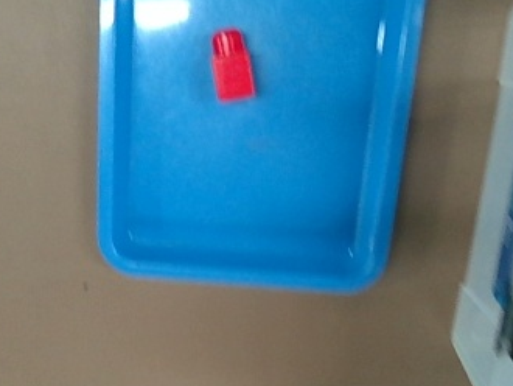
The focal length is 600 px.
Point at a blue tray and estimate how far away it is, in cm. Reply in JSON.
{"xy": [271, 187], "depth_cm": 55.8}
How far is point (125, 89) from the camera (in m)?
0.531
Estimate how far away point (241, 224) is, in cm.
56.9
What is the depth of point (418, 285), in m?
0.577
